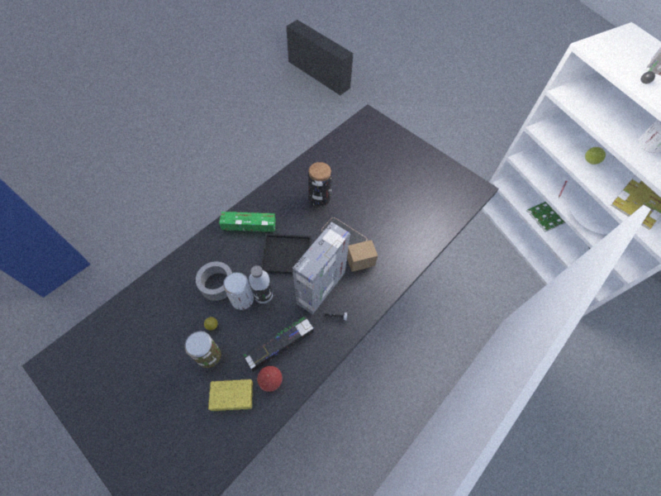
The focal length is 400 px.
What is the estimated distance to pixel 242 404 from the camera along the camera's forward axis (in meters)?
1.007

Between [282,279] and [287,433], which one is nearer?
[282,279]

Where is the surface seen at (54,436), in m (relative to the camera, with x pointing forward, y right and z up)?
(1.639, -1.133, -0.773)

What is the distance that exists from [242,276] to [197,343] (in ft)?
0.680

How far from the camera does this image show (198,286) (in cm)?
114.8

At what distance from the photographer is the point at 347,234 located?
3.383ft

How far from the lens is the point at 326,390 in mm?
1760

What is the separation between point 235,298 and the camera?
1.090m

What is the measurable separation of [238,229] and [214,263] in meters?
0.159

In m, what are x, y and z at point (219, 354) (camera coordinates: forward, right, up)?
(1.078, -0.300, -0.287)

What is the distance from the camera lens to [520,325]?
143.5cm

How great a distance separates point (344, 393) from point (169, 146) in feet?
5.800

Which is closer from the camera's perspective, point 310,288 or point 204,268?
point 310,288

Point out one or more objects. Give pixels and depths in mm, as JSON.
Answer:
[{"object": "sponge", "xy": [230, 395], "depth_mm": 1017}, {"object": "tray", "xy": [283, 252], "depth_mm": 1263}, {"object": "can", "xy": [202, 349], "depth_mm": 986}, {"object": "box", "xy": [320, 267], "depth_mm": 982}]

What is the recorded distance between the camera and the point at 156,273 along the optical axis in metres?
1.217

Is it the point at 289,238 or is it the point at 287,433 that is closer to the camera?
the point at 289,238

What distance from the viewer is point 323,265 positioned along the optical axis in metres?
0.984

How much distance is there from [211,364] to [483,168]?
2017mm
